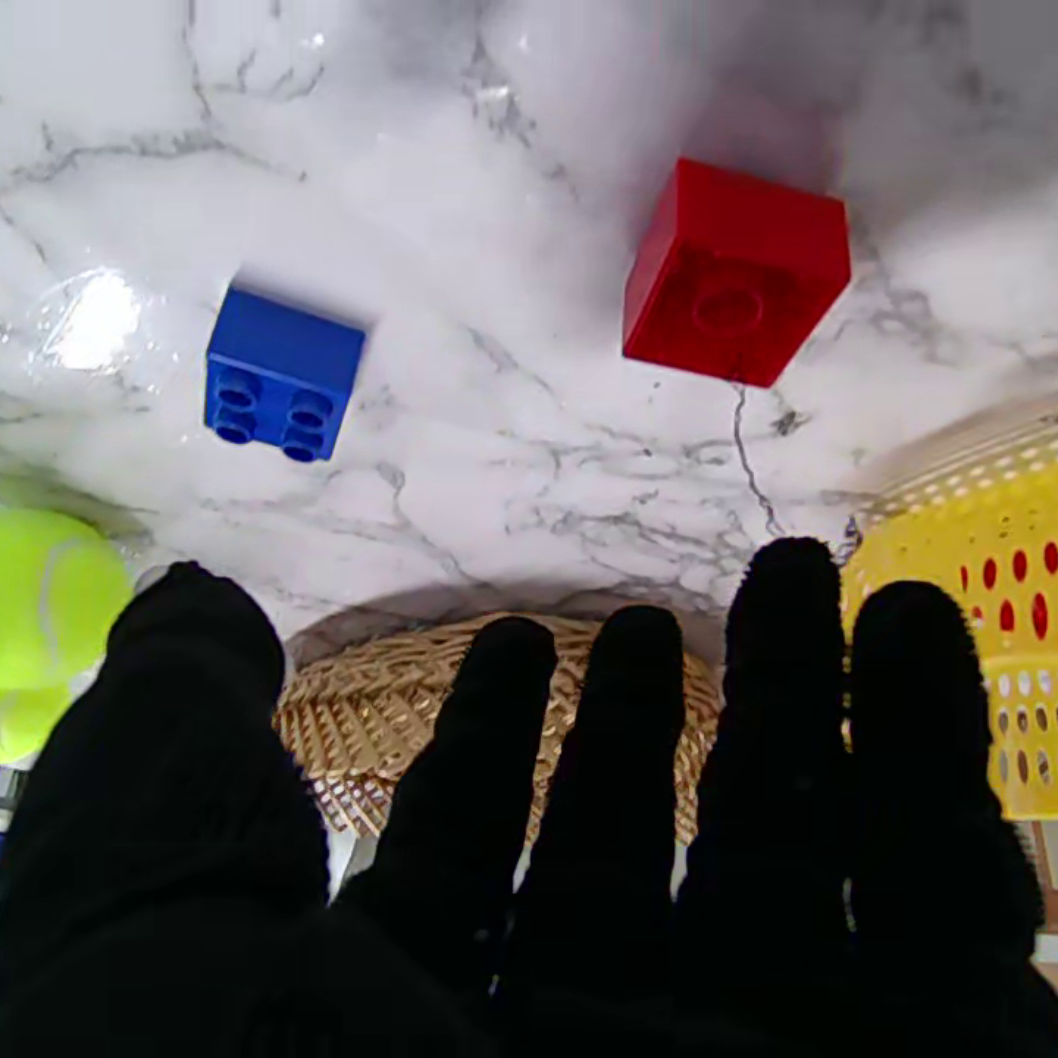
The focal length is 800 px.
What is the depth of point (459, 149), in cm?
14.5
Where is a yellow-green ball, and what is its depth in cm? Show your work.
Pixel: (19, 592)
Edges: (22, 510), (22, 688)
Size in pixels = 688 - 510 = 178 px
True size ≈ 6.1 cm
Distance from the camera = focal length · true size / size in pixels = 800 · 6.1 / 178 = 27.4 cm
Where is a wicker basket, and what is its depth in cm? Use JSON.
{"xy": [359, 707], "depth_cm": 33.4}
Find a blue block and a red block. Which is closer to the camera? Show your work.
Blue block: pixel (279, 354), depth ≈ 17.9 cm
Red block: pixel (744, 259), depth ≈ 13.3 cm
Comparison: 13.3 < 17.9
Closer: red block
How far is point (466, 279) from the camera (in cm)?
17.4
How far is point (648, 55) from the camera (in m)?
0.13
